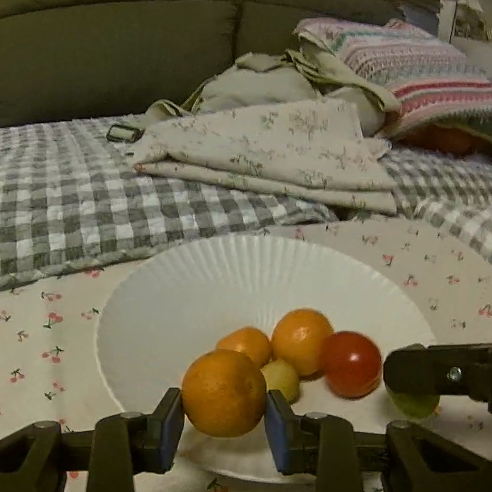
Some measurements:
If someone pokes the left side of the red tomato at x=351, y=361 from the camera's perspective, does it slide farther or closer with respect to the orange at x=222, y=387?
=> farther
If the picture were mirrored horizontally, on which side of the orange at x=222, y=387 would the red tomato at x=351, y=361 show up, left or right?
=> left
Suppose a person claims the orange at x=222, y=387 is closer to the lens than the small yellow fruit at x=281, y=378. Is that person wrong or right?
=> right
